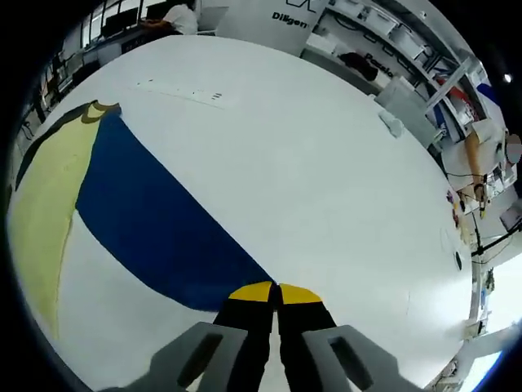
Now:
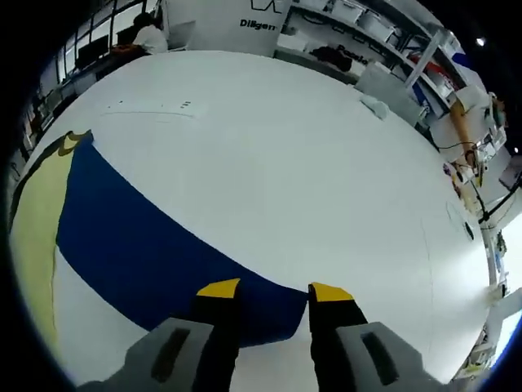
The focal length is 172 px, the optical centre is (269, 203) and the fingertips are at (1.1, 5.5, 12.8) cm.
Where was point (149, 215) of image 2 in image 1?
[176, 197]
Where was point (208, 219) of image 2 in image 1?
[229, 208]
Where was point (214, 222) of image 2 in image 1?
[234, 212]
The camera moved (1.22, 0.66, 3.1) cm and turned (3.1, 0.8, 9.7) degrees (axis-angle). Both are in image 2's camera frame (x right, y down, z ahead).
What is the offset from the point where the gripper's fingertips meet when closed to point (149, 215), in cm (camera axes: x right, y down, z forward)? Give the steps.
Match in image 1: (176, 197)
Lens distortion: too large to triangulate
Depth by eye ≈ 14.4 cm
Right of the camera ≈ -12.2 cm
Down from the camera ≈ 1.2 cm
From the fingertips = (right, down, depth) - fingertips = (-12.2, 1.2, 14.4) - (1.1, 5.5, 12.8) = (-13.3, -4.3, 1.6) cm
Would closing now pinch that exact spot? no
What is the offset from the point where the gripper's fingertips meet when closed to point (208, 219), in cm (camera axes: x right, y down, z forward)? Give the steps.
Match in image 1: (229, 208)
Lens distortion: too large to triangulate
Depth by eye ≈ 15.9 cm
Right of the camera ≈ -6.0 cm
Down from the camera ≈ 1.5 cm
From the fingertips = (right, down, depth) - fingertips = (-6.0, 1.5, 15.9) - (1.1, 5.5, 12.8) = (-7.1, -4.0, 3.1) cm
Would closing now pinch that exact spot? no
